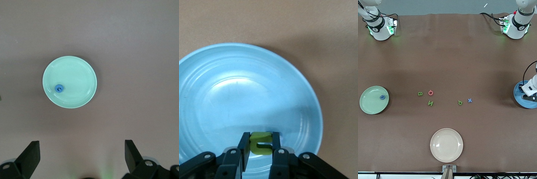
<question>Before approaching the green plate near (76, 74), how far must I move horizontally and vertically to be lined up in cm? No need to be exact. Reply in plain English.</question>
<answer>Shift 4 cm left and 7 cm up.</answer>
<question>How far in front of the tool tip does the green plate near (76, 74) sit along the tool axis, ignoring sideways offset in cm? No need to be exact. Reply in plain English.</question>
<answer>Looks like 39 cm.</answer>
